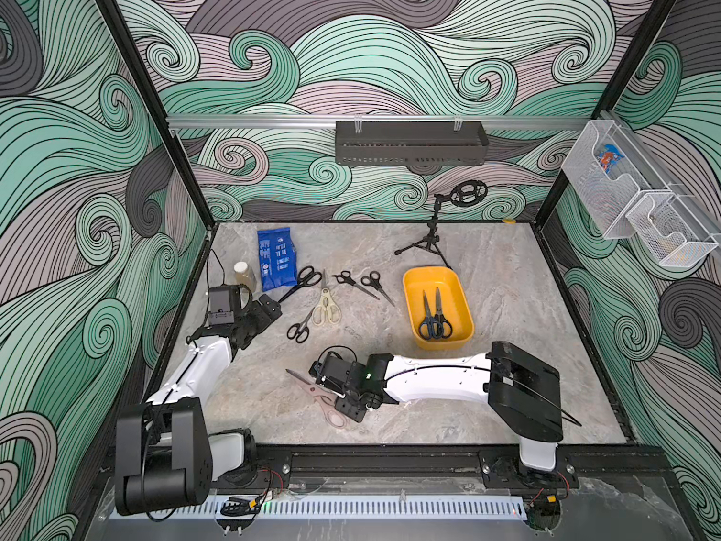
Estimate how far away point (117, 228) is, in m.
0.81
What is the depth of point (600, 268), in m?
0.98
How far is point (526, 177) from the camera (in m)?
1.14
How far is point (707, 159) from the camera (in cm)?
67.5
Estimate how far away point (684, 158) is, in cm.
72.1
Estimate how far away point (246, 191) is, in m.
1.17
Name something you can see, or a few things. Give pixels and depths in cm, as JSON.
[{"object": "black handled grey scissors", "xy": [300, 332], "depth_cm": 95.9}, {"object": "black scissors near packet", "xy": [307, 277], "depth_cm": 107.9}, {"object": "black mini tripod stand", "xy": [463, 193], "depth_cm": 95.3}]
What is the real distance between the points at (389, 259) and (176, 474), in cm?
82.4
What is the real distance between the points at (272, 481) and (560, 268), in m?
1.05
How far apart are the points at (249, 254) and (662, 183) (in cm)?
109.5
